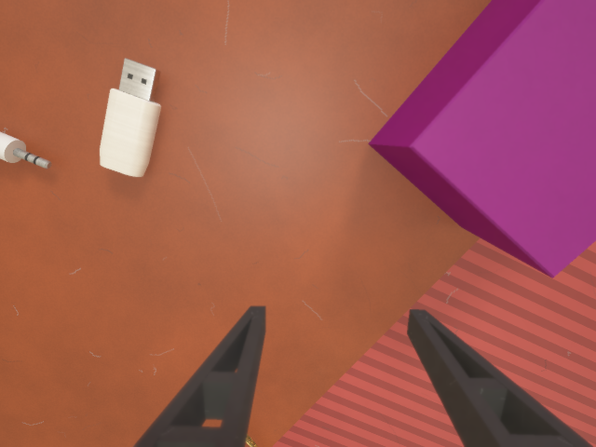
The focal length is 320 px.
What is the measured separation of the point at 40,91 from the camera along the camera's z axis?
12.8 cm

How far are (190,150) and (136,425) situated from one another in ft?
0.495

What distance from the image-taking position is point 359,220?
0.139 m

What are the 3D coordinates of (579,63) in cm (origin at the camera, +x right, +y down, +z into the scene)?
(6.5, -3.7, 7.3)

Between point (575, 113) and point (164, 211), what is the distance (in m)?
0.143

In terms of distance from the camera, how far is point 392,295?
0.148 meters

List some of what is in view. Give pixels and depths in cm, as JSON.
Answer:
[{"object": "USB stick", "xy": [130, 120], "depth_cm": 12.0}, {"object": "block", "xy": [509, 130], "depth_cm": 7.7}]

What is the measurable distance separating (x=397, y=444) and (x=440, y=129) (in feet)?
0.568

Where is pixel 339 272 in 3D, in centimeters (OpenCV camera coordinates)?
(1.9, 2.3, 14.6)

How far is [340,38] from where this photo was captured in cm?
12.1

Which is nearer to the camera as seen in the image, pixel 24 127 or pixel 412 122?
pixel 412 122

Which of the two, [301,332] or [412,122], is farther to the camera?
[301,332]

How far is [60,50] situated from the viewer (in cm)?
12.4

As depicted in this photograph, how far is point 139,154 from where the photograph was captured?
0.124 meters

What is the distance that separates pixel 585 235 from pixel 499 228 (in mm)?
23

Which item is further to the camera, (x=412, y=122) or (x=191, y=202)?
(x=191, y=202)

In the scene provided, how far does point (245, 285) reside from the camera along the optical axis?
148mm

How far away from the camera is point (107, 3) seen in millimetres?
119
